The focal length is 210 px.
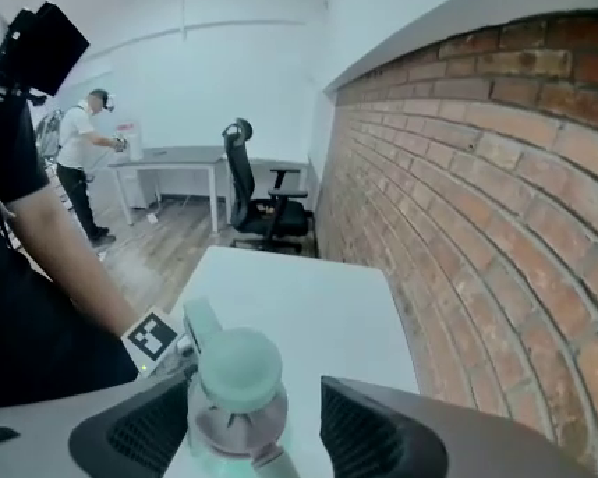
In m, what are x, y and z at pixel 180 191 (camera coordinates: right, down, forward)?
(-1.555, -0.693, 2.554)

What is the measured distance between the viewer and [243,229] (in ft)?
4.88

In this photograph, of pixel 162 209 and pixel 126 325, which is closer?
pixel 126 325

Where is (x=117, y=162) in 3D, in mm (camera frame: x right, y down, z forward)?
(-1775, -880, 1642)

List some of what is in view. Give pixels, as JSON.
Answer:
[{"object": "person", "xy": [82, 145]}]

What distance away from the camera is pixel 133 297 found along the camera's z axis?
1.21 metres

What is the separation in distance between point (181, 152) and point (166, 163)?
382mm

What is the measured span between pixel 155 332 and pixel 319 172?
7.720 feet

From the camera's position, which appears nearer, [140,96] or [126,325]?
[126,325]

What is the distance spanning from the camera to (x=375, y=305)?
56.5 centimetres

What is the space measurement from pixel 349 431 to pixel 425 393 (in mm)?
453

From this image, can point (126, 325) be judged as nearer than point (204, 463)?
No

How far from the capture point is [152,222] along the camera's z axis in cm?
207.7

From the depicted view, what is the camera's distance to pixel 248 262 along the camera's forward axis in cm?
63.0

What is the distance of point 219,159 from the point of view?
177.8 centimetres

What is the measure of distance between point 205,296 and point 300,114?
86.00 inches

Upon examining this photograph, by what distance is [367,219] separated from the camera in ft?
3.08

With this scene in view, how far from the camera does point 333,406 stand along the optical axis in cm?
7.5
